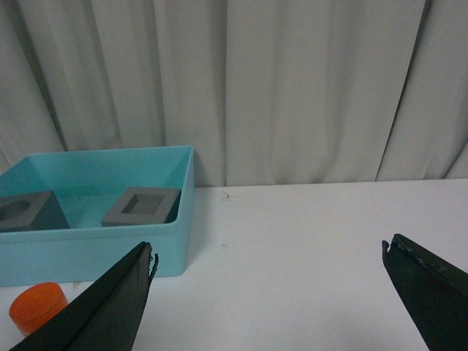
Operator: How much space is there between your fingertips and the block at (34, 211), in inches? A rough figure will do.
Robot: Around 17in.
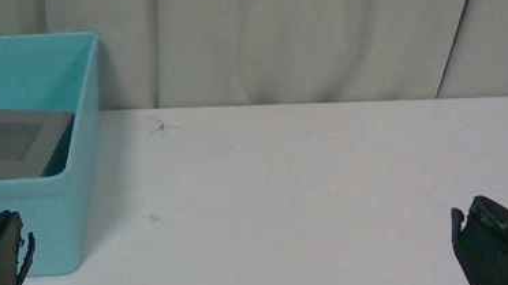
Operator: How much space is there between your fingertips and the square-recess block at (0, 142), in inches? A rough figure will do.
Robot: Around 15in.
